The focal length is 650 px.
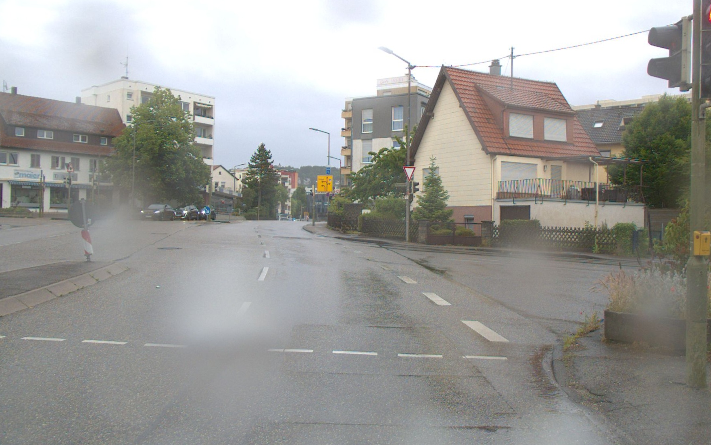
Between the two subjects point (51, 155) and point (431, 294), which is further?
point (51, 155)

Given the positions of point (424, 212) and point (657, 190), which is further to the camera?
point (657, 190)

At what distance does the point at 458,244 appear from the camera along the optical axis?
97.4 ft

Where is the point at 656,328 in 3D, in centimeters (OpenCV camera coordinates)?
(319, 107, 684)

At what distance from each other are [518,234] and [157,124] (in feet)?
174

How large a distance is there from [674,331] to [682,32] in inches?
115

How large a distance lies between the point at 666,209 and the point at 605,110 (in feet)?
65.6

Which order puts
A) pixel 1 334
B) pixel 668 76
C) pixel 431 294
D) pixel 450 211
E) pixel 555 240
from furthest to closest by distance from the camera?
pixel 450 211
pixel 555 240
pixel 431 294
pixel 1 334
pixel 668 76

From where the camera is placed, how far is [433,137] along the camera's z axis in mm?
37116

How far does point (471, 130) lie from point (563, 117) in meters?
5.56

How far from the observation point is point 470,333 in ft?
27.3

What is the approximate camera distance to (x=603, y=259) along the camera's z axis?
23.4 m

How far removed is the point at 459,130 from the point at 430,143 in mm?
2777

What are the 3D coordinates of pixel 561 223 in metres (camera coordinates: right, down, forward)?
(9.74, 0.06, 30.45)

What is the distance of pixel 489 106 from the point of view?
34.6 metres

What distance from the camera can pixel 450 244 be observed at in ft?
98.5

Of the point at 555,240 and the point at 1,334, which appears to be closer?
the point at 1,334

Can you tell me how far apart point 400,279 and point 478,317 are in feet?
15.8

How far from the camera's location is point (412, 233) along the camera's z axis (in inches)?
1258

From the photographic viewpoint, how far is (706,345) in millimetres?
5910

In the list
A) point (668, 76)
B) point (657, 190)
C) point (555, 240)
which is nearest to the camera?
point (668, 76)

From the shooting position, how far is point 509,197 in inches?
1293

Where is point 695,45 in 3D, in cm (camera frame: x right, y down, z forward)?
(299, -148, 562)
